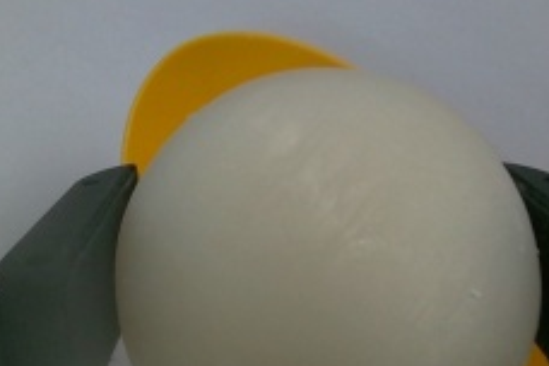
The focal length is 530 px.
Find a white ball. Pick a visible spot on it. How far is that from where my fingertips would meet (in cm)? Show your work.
Where the fingertips would meet: pixel (310, 196), depth ≈ 11.2 cm
White ball: pixel (328, 266), depth ≈ 6.6 cm
Forward = object depth - fingertip depth = 6.6 - 11.2 = -4.6 cm
Right of the fingertips ≈ -0.1 cm
Down from the fingertips ≈ 0.6 cm
Total distance = sqrt(forward^2 + right^2 + down^2) = sqrt((-4.6)^2 + (-0.1)^2 + 0.6^2) = 4.6 cm
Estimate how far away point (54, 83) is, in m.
0.201
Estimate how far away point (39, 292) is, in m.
0.064
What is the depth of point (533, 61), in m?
0.184
